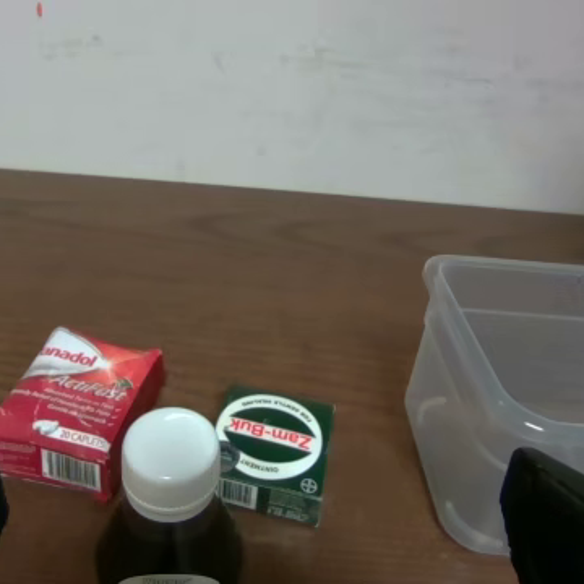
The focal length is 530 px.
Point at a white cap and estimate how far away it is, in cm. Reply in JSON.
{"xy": [169, 448], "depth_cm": 15.9}
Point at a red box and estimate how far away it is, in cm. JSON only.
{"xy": [51, 435], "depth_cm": 25.3}
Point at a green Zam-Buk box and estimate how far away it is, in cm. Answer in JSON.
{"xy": [274, 427], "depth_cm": 27.9}
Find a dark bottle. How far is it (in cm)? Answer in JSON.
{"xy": [169, 541], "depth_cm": 16.4}
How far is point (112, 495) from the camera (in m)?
0.264
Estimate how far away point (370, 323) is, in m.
0.410
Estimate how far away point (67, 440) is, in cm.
25.3
